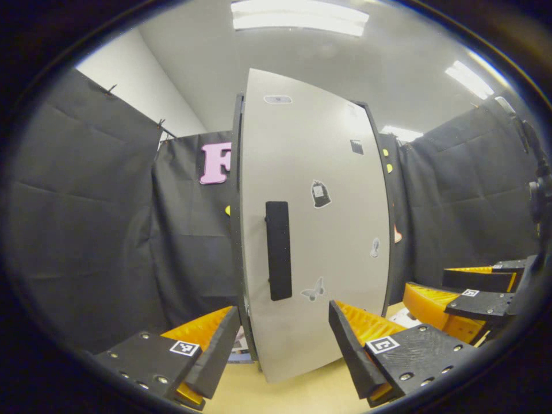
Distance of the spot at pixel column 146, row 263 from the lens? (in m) Approximately 0.731 m.
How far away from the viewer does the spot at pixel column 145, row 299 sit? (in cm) Approximately 64.1 cm.
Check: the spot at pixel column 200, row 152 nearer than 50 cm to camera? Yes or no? No.
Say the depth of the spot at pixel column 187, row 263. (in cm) Approximately 79.6 cm.
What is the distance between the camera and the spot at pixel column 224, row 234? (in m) Approximately 0.868 m.
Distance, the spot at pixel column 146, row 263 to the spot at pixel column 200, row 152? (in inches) Approximately 30.1 in.
